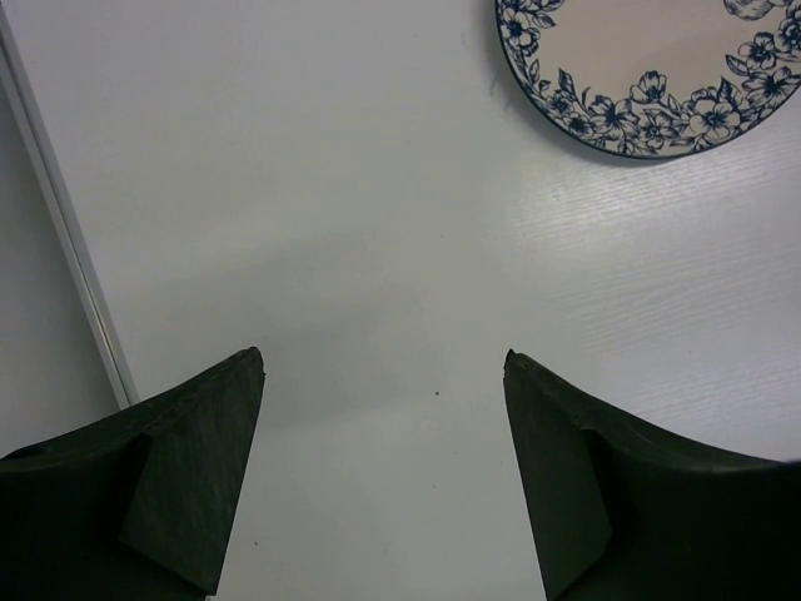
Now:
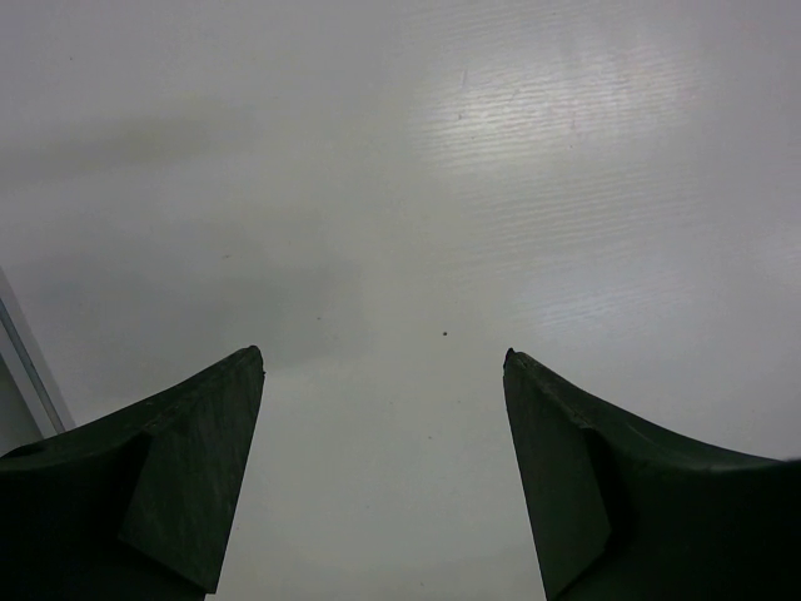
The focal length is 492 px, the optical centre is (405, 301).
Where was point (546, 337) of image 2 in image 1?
hidden
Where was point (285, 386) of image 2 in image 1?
[313, 438]
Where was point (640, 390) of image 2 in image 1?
hidden
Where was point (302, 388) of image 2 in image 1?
[326, 440]
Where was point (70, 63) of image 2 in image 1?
[169, 214]
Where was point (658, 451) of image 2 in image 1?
on the gripper
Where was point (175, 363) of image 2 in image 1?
hidden
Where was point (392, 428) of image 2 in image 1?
[401, 477]
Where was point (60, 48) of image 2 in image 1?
[163, 206]
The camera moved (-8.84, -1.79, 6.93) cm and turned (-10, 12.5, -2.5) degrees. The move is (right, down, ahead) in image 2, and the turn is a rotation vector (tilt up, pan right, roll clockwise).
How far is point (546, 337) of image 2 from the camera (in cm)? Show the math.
In image 1: hidden, so can't triangulate
Estimated depth ≈ 33.2 cm
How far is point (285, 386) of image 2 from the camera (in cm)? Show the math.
In image 1: (313, 438)
Lens distortion: small
Corrected for the turn = (313, 438) rotated by (10, -12.5, 2.5) degrees = (196, 348)
Disparity in x = 196 - 285 = -89 px
Pixels from centre = 196 - 405 = -209 px
Depth = (focal length * move right - pixels from centre * move ahead) / disparity = (492 * (-8.84) - (-209) * 6.93) / (-89) = (-4349.28 - (-1448.37)) / (-89) = -2900.91 / (-89) = 32.6 cm
